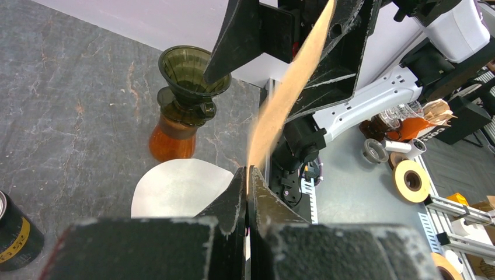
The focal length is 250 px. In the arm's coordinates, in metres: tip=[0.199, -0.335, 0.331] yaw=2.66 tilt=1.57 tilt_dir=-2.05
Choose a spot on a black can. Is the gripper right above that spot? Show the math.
Black can: pixel (21, 237)
Spot straight below the gripper: (248, 172)
Error right in the picture ≈ -0.184 m
Error up in the picture ≈ 0.012 m, ignoring height (the point only appears below the landing spot because of the viewpoint)
Picture right, in the arm's axes = (cos(yaw), sin(yaw)) = (cos(2.66), sin(2.66)) = (-0.886, 0.463)
Picture up, in the arm's axes = (-sin(yaw), cos(yaw)) = (-0.463, -0.886)
Move = error right × picture right + error up × picture up = -0.184 × (-0.886, 0.463) + 0.012 × (-0.463, -0.886) = (0.157, -0.096) m
Goal = tip + move = (0.199, -0.335) + (0.157, -0.096) = (0.356, -0.431) m
Distance to move = √(0.157² + (-0.096)²) = 0.184 m
Lined up (within 0.02 m)? 0.184 ≥ 0.02, so no
